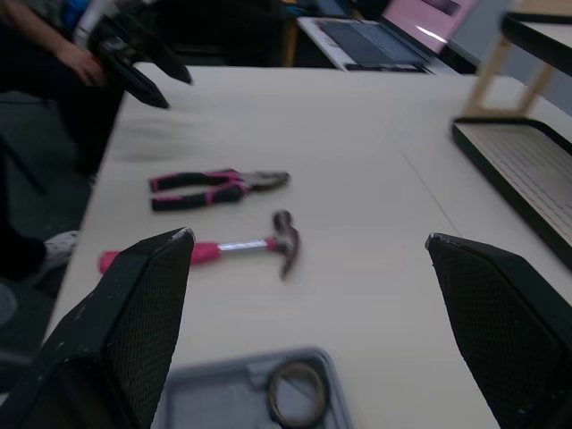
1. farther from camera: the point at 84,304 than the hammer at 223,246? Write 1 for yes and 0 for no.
0
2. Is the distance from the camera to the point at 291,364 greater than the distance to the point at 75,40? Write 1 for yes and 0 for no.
0
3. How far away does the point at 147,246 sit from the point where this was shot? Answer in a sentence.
The point at 147,246 lies at roughly 8.0 cm from the camera.
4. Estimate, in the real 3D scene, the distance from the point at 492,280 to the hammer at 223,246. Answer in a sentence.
The hammer at 223,246 lies at a distance from the point at 492,280 of about 27.1 cm.
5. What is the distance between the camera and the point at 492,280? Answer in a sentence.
In camera coordinates, the point at 492,280 has a depth of 7.3 cm.
